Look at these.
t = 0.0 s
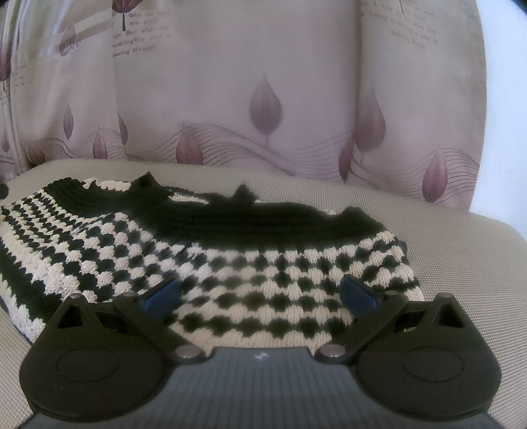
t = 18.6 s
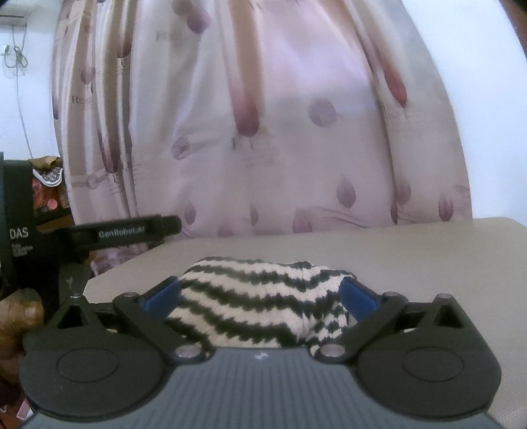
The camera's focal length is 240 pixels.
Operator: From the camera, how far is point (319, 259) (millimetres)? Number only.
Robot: 488
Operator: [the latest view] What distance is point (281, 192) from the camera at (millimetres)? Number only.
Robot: 690
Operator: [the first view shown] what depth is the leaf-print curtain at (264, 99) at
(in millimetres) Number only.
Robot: 344
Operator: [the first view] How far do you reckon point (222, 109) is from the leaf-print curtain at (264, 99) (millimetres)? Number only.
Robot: 69
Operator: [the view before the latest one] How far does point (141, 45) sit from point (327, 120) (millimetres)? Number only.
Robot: 334
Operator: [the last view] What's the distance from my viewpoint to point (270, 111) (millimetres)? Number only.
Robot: 628
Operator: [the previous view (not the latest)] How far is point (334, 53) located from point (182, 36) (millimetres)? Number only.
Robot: 238
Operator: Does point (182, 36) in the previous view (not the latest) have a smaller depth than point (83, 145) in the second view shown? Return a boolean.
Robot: True
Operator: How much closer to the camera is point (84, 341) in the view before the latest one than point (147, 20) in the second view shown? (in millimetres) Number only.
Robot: 590
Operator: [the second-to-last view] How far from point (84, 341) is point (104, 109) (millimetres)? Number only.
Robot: 499
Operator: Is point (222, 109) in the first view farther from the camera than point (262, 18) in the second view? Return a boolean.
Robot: False
